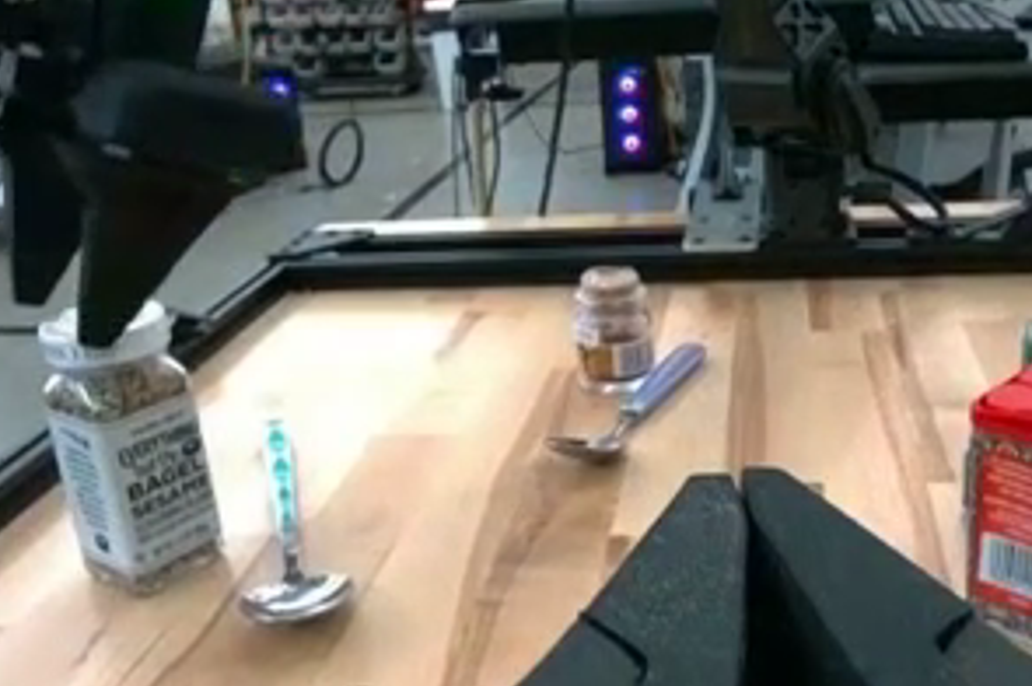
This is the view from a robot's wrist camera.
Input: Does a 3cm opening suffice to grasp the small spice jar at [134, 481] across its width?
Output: no
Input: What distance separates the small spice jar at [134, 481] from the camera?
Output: approx. 43.4cm
